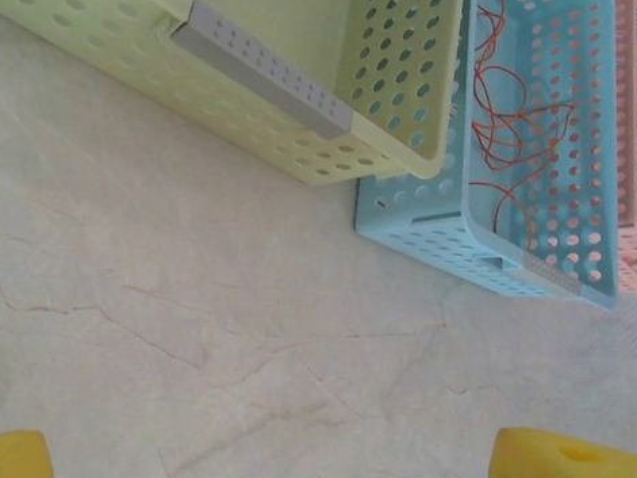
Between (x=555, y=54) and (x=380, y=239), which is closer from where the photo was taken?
(x=380, y=239)

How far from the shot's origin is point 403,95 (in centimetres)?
29.6

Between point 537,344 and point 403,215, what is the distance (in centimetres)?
26.4

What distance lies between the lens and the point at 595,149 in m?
0.45

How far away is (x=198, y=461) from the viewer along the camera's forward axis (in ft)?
0.80

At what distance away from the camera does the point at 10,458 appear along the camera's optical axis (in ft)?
0.24

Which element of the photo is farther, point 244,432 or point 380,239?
point 380,239

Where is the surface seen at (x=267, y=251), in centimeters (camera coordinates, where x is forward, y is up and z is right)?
(28.9, -0.7, -2.8)

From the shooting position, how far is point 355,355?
1.077 feet

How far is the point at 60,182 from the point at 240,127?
0.293 feet

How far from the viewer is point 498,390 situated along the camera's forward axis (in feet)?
1.45

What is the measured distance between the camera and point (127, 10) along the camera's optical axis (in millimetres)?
182

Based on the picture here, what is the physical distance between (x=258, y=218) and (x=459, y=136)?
114 mm

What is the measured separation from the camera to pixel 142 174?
0.795 ft

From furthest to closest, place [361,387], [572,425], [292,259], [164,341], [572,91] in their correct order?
1. [572,425]
2. [572,91]
3. [361,387]
4. [292,259]
5. [164,341]

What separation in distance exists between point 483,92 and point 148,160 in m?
0.33

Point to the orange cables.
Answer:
(503,133)

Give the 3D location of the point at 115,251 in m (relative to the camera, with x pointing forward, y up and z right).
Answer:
(0.228, -0.005, -0.090)
